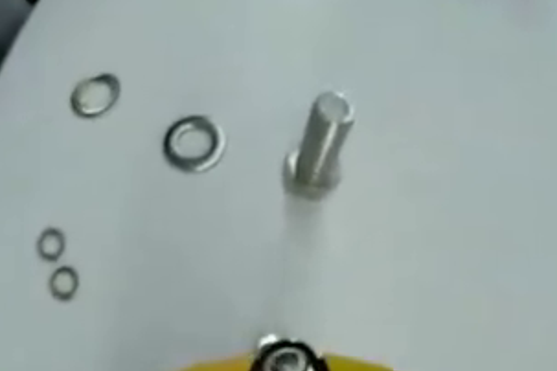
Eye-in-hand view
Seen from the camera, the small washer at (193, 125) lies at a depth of 9.0 inches.
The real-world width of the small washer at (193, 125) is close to 1.4 inches.
